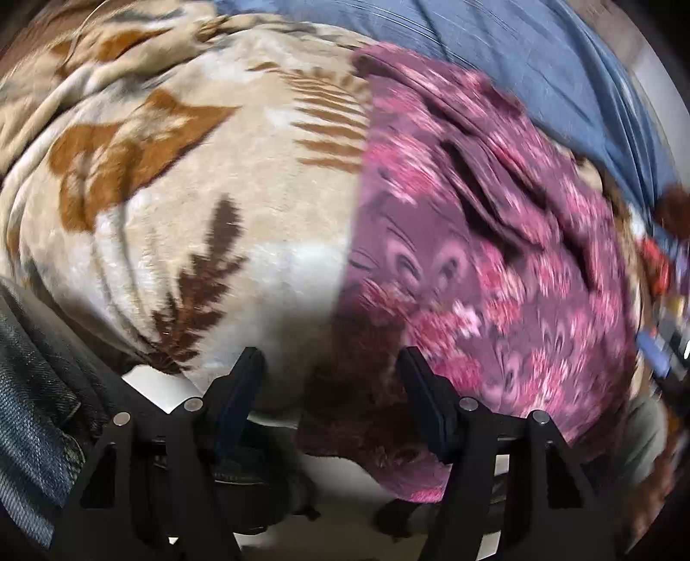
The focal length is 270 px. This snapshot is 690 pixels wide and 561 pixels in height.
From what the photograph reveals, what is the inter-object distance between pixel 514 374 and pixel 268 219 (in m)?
0.14

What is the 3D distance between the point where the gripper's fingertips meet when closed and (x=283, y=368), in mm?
42

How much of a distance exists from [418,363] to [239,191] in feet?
0.32

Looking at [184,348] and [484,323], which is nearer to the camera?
[184,348]

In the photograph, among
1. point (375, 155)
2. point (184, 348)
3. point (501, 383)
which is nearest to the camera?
point (184, 348)

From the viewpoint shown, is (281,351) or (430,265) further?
(430,265)

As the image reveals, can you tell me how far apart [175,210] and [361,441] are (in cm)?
12.2

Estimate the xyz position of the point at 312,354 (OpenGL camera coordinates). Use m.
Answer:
(-0.008, -0.026, -0.095)

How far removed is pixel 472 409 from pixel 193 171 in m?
0.14

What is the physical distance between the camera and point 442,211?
0.13 meters

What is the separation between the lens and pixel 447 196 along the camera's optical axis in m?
0.13

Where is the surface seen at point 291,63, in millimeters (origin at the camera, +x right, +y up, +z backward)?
(-35, 185, -166)

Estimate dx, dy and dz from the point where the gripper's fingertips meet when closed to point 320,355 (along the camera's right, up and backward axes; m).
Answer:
(-0.004, 0.008, 0.035)

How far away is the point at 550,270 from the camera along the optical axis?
0.14 metres

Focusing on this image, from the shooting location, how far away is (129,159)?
94mm

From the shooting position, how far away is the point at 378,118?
0.15m

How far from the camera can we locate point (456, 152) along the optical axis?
146 millimetres

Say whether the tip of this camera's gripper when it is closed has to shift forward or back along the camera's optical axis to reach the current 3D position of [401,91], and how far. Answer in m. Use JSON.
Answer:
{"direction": "forward", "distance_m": 0.047}

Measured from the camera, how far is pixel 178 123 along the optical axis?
4.27 inches

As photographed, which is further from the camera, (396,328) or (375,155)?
(375,155)

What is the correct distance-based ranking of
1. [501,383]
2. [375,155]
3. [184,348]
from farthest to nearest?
[375,155] > [501,383] > [184,348]

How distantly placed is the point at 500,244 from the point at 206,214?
15.5 cm

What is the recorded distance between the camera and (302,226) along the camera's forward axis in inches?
4.12

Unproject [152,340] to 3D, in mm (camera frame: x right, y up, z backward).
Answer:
(-69, -22, -83)

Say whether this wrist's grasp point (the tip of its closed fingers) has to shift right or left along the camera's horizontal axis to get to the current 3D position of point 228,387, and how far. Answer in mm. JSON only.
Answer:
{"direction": "left", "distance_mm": 34}

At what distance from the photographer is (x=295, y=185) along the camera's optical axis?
11.1 centimetres

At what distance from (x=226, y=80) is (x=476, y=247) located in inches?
7.54
